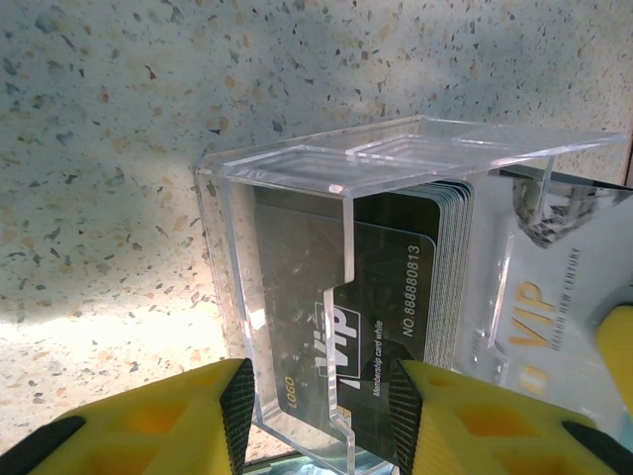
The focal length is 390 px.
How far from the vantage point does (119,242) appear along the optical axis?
10.3 centimetres

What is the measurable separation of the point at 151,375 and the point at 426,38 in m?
0.153

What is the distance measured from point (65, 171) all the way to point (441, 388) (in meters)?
0.096

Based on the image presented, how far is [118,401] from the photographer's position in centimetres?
6.8

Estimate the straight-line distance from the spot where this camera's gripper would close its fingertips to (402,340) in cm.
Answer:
2.3

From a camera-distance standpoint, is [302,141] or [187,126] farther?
[302,141]

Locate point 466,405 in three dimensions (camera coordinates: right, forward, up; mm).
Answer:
(27, 68, -30)

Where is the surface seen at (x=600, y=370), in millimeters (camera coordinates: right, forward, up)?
(97, 130, -45)

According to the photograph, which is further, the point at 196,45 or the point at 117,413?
the point at 196,45

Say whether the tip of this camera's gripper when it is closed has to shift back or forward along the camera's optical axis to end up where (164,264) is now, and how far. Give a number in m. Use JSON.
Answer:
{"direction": "forward", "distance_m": 0.020}

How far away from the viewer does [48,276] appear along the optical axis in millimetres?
96

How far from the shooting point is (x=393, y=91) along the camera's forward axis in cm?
14.2

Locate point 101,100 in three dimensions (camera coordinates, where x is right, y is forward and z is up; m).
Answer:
(-0.051, 0.090, 0.032)

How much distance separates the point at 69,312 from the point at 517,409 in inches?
4.22

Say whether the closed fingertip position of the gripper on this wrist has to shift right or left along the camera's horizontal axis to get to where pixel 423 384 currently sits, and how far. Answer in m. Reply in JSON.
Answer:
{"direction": "right", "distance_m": 0.020}

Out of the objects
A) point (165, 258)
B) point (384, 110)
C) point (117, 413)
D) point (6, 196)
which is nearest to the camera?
point (117, 413)

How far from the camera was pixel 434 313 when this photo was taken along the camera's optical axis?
9.3 centimetres

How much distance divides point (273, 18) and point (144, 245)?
0.073m

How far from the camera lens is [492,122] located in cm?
18.5

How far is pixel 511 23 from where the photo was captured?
17.0cm

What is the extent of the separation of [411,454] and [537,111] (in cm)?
20.0

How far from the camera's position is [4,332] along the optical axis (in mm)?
94

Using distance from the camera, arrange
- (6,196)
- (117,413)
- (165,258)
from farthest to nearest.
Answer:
(165,258) > (6,196) > (117,413)

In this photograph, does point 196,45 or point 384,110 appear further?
point 384,110

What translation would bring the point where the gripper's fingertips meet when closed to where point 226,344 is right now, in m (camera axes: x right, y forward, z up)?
(-0.033, 0.043, -0.004)

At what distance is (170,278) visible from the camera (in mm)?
115

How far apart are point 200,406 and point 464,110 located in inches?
6.28
